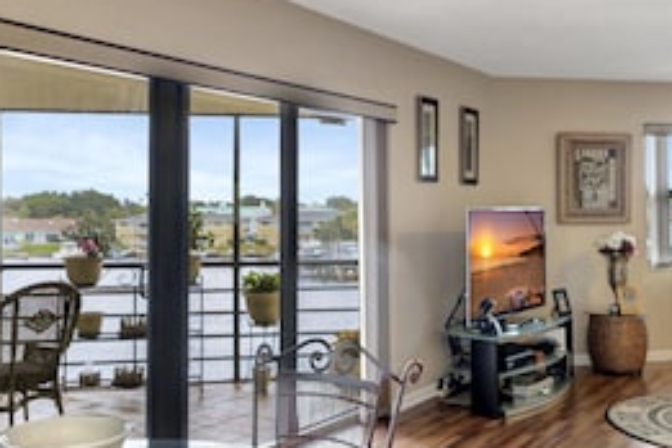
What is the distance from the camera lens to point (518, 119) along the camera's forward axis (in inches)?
261

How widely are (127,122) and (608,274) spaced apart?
15.2 feet

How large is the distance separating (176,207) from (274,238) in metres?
0.80

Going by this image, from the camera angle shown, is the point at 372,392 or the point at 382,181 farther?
the point at 382,181

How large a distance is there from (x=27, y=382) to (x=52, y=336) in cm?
20

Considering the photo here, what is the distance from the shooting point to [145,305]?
3600 mm

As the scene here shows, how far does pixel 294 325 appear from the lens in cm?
454

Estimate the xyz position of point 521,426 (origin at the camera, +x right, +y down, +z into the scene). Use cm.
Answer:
(116, 125, 493)

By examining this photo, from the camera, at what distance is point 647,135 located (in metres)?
6.86

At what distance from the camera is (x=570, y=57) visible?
576cm

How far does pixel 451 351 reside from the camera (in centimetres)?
589

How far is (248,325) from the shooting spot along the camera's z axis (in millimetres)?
4251

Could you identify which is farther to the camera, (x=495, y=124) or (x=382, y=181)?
(x=495, y=124)

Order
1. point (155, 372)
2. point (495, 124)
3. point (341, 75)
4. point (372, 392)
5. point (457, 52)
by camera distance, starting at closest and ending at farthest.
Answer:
1. point (372, 392)
2. point (155, 372)
3. point (341, 75)
4. point (457, 52)
5. point (495, 124)

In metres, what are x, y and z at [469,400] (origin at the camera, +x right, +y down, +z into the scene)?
(0.92, 1.21, 5.45)

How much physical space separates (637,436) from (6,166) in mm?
3701

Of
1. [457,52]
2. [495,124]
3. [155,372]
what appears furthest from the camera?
[495,124]

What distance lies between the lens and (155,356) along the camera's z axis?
11.9 ft

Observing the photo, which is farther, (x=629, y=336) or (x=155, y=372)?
(x=629, y=336)

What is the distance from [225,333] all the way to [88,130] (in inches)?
50.9

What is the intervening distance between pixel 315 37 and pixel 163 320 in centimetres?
182

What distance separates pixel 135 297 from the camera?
3.57 meters

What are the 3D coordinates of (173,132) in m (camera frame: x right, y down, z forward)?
(-0.74, -0.42, 3.66)
